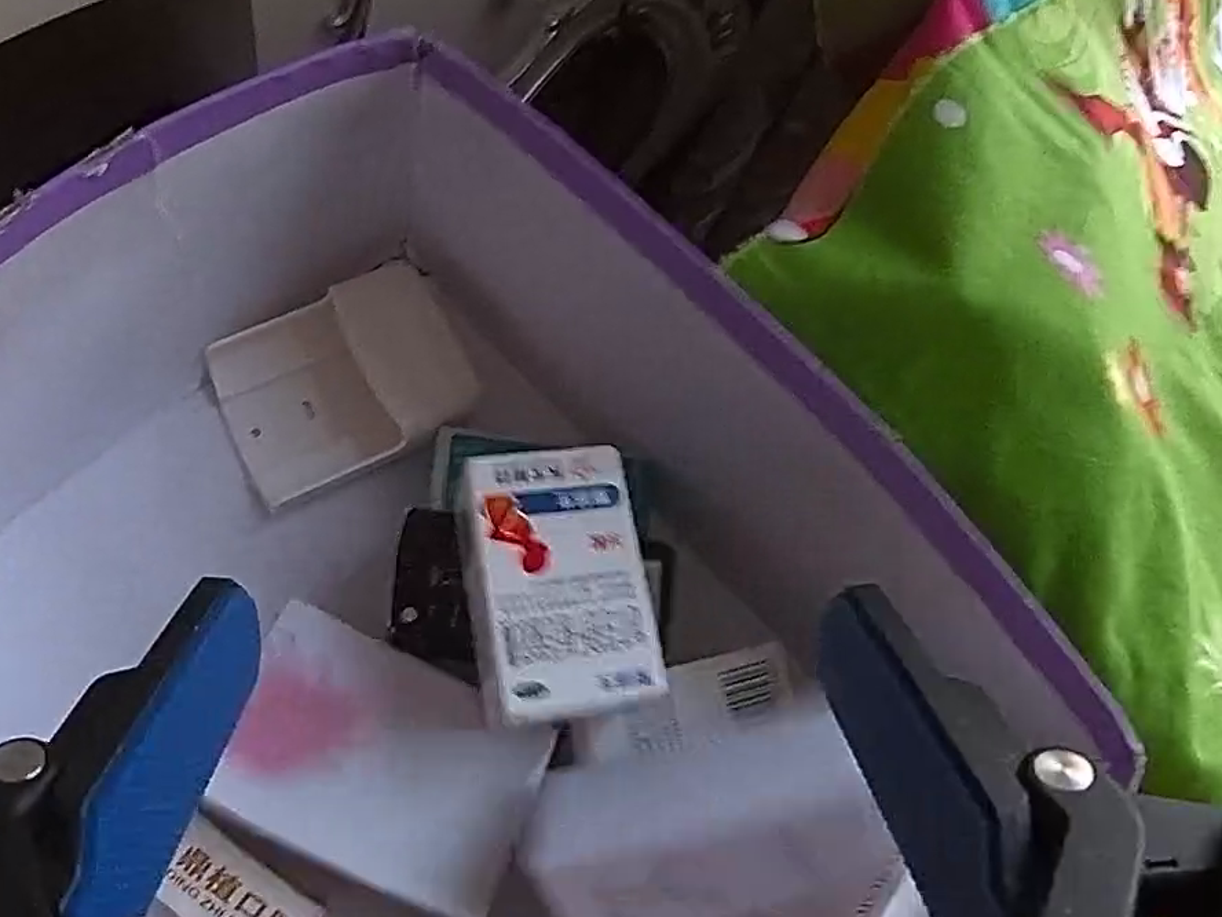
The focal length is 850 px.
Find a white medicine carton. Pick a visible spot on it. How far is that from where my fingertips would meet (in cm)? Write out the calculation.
Where the fingertips would meet: pixel (534, 580), depth ~ 13.1 cm
White medicine carton: pixel (553, 548), depth ~ 20.7 cm
Ahead = object depth - fingertip depth = 20.7 - 13.1 = 7.6 cm
Right of the fingertips ~ 0.5 cm
Down from the fingertips ~ 1.2 cm
Straight-line distance = sqrt(ahead**2 + right**2 + down**2) = sqrt(7.6**2 + 0.5**2 + 1.2**2) = 7.7 cm
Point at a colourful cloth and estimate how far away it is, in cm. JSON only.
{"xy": [1142, 269], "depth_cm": 24.7}
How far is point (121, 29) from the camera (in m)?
0.25
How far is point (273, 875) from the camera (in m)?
0.20
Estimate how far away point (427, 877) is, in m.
0.19
